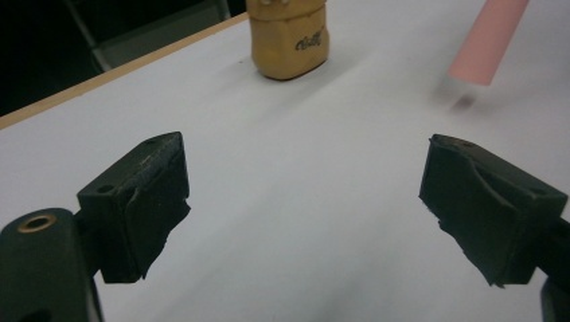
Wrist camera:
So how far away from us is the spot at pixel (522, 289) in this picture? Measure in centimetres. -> 13.1 centimetres
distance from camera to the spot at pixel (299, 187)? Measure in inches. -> 7.7 inches
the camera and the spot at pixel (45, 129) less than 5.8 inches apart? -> no
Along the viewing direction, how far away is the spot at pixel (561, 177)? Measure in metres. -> 0.171 metres
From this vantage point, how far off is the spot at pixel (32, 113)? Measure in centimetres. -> 38.1 centimetres
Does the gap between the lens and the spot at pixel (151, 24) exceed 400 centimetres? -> no
